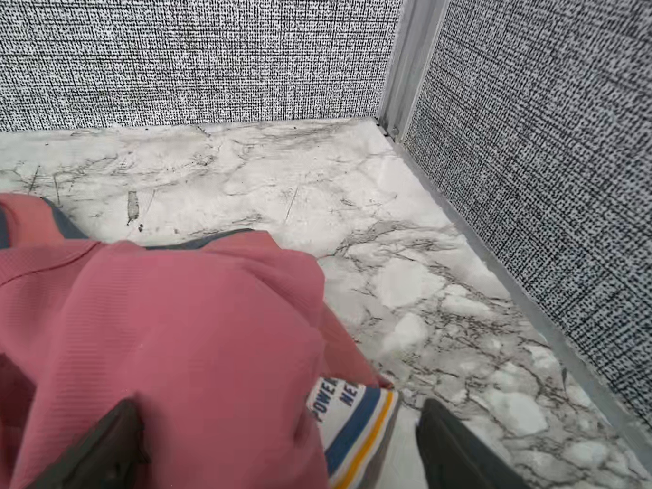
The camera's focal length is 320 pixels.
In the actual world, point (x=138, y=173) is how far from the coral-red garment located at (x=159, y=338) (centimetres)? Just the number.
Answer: 26.1
